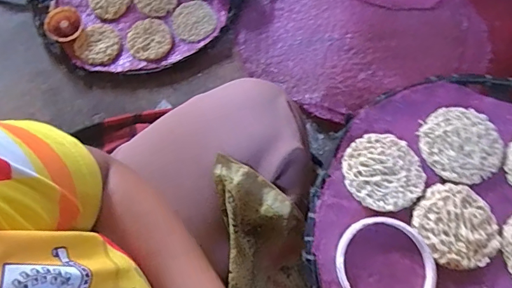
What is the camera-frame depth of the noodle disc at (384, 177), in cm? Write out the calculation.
Edge pixels: (342, 173), (425, 173)
Physical size across the line of sight ≈ 8.3 cm
Apparent size = 425 - 342 = 83 px
Focal length ≈ 410 px
Distance from the camera = focal length * physical size / apparent size = 410 * 8.3 / 83 = 41.0 cm
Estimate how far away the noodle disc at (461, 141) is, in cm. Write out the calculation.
Edge pixels: (418, 145), (504, 145)
Physical size across the line of sight ≈ 8.7 cm
Apparent size = 504 - 418 = 86 px
Distance from the camera = focal length * physical size / apparent size = 410 * 8.7 / 86 = 41.5 cm
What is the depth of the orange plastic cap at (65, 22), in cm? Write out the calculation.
Edge pixels: (43, 25), (82, 25)
Physical size across the line of sight ≈ 6.8 cm
Apparent size = 82 - 43 = 39 px
Distance from the camera = focal length * physical size / apparent size = 410 * 6.8 / 39 = 71.5 cm
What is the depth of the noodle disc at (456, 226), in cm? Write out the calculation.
Edge pixels: (412, 226), (499, 226)
Physical size across the line of sight ≈ 8.3 cm
Apparent size = 499 - 412 = 87 px
Distance from the camera = focal length * physical size / apparent size = 410 * 8.3 / 87 = 39.1 cm
